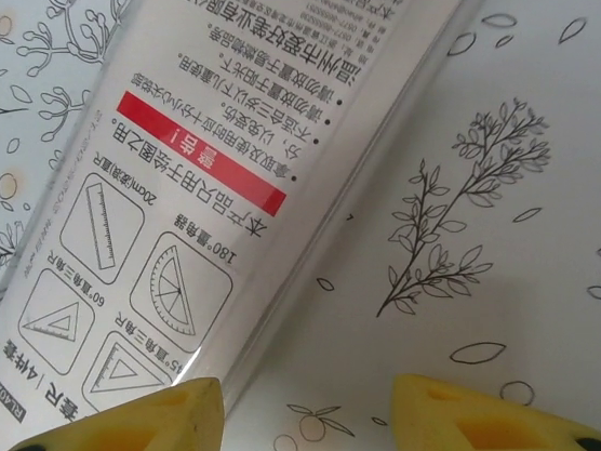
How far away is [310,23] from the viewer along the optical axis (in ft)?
0.346

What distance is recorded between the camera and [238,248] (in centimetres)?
11.0

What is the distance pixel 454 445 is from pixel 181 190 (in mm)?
88

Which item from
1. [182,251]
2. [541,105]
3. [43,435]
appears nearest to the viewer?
[43,435]

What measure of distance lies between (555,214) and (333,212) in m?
0.047

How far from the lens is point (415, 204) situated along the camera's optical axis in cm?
9.5

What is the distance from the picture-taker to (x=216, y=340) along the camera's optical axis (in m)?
0.111

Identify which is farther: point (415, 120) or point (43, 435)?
point (415, 120)

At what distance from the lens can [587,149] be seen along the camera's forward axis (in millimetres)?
84

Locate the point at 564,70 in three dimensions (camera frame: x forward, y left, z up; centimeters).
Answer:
(8.6, -5.4, 3.2)

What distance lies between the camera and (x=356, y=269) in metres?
0.099

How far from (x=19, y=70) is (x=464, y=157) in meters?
0.143

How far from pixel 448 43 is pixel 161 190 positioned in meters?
0.081

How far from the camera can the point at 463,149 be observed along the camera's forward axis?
0.303ft

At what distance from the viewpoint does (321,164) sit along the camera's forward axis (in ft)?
0.339

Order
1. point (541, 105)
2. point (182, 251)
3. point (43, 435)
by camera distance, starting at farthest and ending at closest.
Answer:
point (182, 251) → point (541, 105) → point (43, 435)

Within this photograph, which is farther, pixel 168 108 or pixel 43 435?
pixel 168 108

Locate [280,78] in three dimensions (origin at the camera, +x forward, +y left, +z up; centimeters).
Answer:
(10.8, 0.5, 3.7)

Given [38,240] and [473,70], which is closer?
[473,70]

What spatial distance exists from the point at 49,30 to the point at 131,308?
9.4 centimetres

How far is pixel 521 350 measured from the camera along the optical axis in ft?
0.284

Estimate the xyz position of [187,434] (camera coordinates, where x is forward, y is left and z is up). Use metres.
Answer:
(0.067, 0.018, -0.034)
